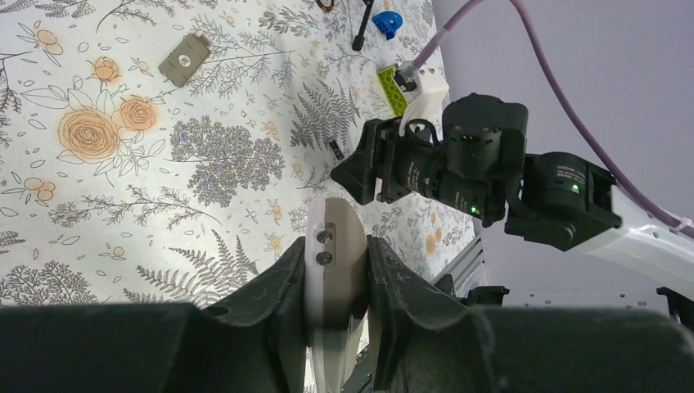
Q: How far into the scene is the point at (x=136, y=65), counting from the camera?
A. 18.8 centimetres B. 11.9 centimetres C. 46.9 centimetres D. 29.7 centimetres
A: D.
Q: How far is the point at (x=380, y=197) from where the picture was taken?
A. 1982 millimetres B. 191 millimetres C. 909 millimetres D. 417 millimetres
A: D.
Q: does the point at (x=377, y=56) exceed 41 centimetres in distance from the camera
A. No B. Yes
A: B.
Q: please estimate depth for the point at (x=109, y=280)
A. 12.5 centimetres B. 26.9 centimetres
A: B.
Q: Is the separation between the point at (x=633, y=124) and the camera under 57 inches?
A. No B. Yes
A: B.
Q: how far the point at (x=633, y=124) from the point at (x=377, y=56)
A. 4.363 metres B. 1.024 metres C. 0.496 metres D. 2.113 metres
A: C.
